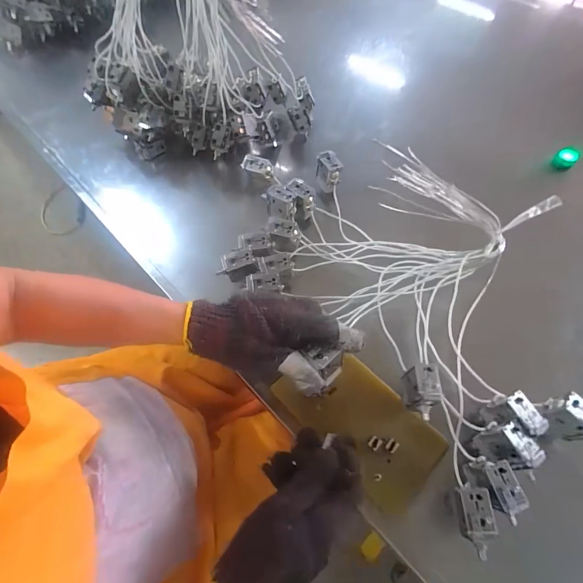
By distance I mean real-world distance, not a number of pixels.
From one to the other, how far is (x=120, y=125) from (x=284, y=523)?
61.4 cm

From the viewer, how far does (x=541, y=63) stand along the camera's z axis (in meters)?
1.450

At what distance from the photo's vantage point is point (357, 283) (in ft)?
1.558

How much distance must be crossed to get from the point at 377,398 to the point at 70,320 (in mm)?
322

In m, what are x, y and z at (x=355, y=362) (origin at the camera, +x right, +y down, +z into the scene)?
(0.074, 0.083, 0.403)

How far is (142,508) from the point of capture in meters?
0.318

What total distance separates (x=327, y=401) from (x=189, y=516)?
0.654ft

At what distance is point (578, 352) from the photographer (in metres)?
0.707

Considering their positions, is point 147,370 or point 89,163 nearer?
point 147,370

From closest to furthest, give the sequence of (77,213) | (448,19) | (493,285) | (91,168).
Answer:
(91,168)
(493,285)
(448,19)
(77,213)

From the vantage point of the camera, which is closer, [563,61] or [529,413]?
[529,413]

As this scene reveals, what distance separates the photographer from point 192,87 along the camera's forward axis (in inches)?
22.12

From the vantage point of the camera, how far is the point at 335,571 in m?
1.009

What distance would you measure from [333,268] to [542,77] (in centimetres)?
164.4

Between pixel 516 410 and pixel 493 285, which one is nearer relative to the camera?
pixel 516 410

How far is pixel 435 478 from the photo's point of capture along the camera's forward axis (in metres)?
0.357

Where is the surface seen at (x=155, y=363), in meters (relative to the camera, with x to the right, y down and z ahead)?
(-0.189, 0.100, 0.473)

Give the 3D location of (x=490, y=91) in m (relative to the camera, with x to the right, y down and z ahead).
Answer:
(0.898, -0.899, 1.619)

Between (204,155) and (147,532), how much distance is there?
553mm

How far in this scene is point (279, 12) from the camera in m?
1.214

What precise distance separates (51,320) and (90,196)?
352 millimetres

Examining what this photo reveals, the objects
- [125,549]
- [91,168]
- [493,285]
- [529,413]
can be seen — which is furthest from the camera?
[493,285]

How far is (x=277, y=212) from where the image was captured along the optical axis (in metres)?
0.490
